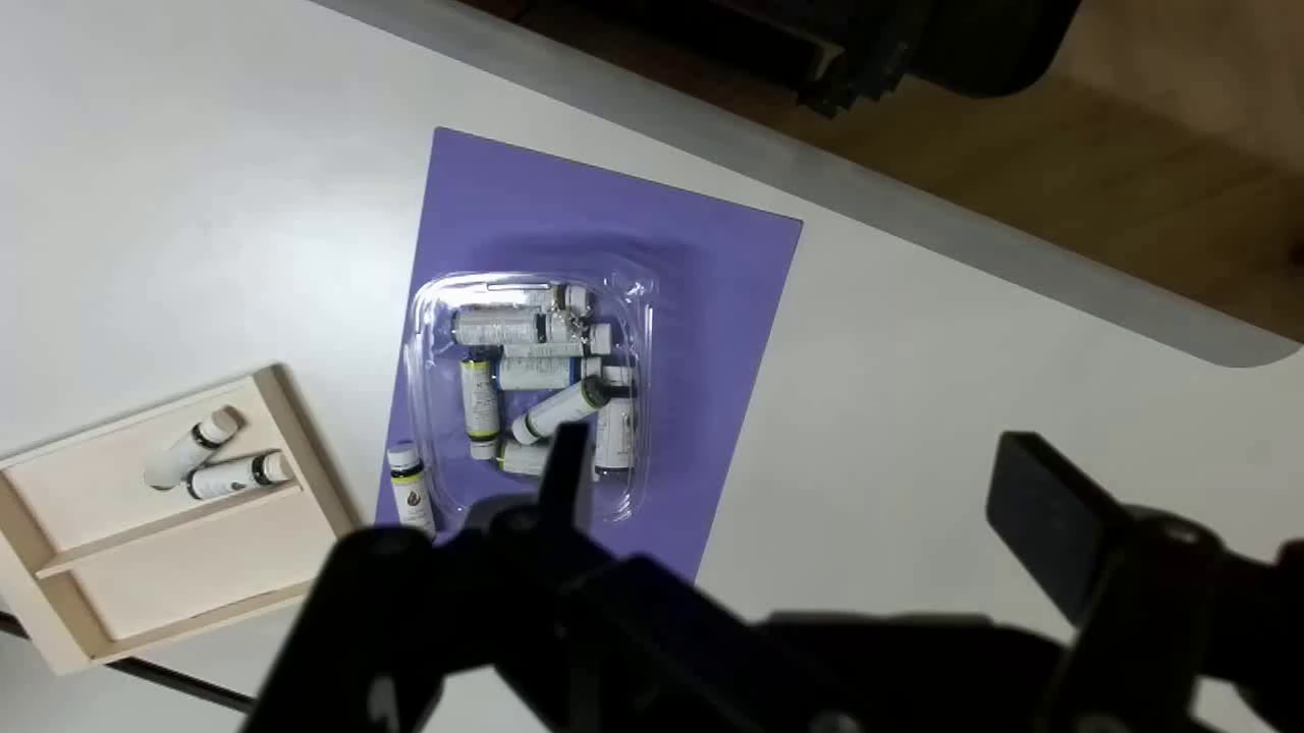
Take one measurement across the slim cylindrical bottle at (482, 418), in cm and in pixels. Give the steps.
Real span ≈ 8.0 cm
Endpoints: (475, 354), (487, 459)
Apparent span = √((487 - 475)² + (459 - 354)²) = 106 px
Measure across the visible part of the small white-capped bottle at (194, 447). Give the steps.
Real span ≈ 8.6 cm
Endpoints: (146, 484), (236, 416)
Apparent span = √((236 - 146)² + (484 - 416)²) = 113 px
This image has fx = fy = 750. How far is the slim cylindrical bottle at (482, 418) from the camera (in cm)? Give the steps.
Depth = focal length × real span / apparent span = 750 × 8.0 / 106 = 56.6 cm
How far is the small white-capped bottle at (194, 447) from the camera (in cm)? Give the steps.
Depth = focal length × real span / apparent span = 750 × 8.6 / 113 = 57.1 cm
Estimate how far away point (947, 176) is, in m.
1.45
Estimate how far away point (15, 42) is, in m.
0.50
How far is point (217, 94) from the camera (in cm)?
50.5
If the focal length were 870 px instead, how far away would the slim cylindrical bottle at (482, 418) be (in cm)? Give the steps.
Depth = focal length × real span / apparent span = 870 × 8.0 / 106 = 65.7 cm
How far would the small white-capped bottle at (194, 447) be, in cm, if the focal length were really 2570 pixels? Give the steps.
Depth = focal length × real span / apparent span = 2570 × 8.6 / 113 = 195.6 cm
